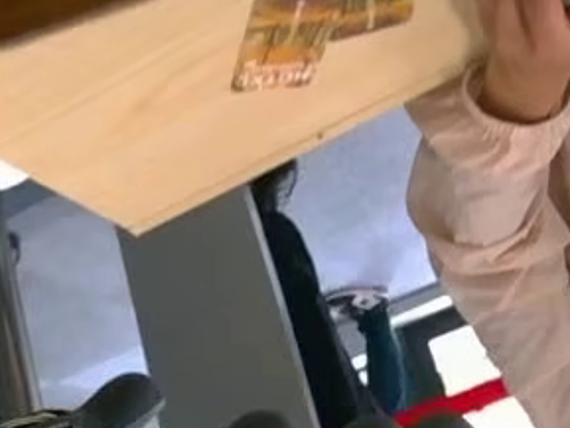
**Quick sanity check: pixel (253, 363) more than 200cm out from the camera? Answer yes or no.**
no

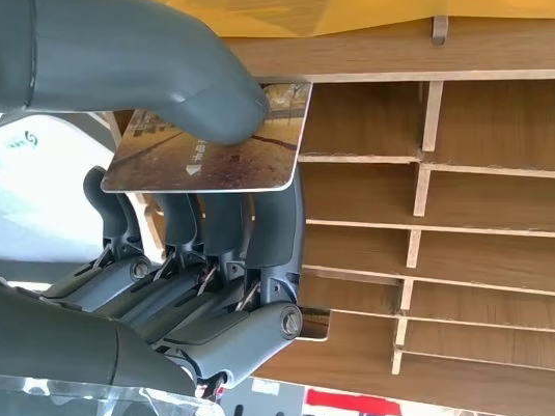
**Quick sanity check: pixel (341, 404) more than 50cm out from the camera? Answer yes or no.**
yes

